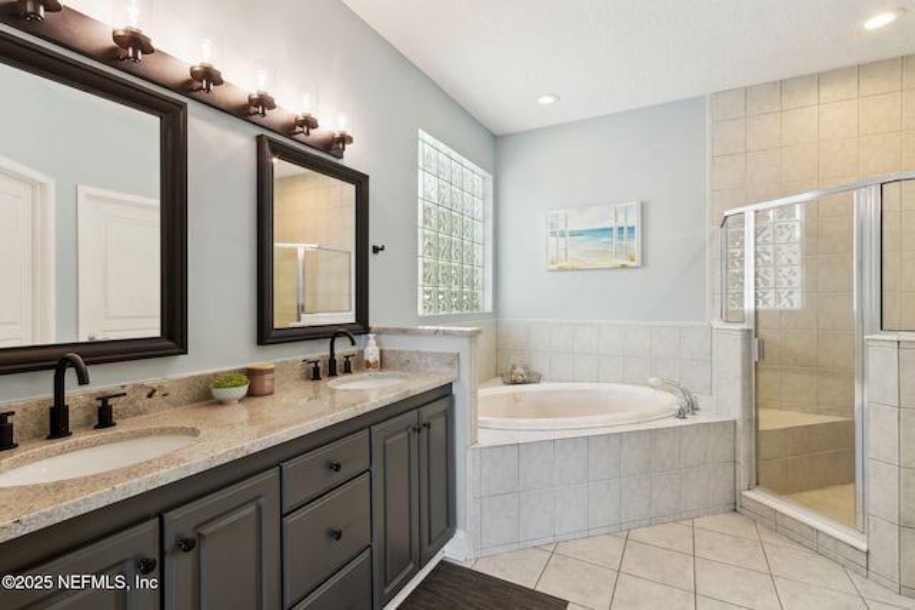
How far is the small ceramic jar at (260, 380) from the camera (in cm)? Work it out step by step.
Opposite edges: (260, 364), (260, 396)
Actual span ≈ 12.4 cm
Span in the image = 396 - 364 = 32 px
Focal length ≈ 440 px
Distance from the camera = focal length * actual span / span in the image = 440 * 12.4 / 32 = 170.5 cm
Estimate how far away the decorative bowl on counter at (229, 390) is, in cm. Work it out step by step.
Opposite edges: (209, 387), (249, 387)
Actual span ≈ 13.7 cm
Span in the image = 249 - 209 = 40 px
Distance from the camera = focal length * actual span / span in the image = 440 * 13.7 / 40 = 150.7 cm
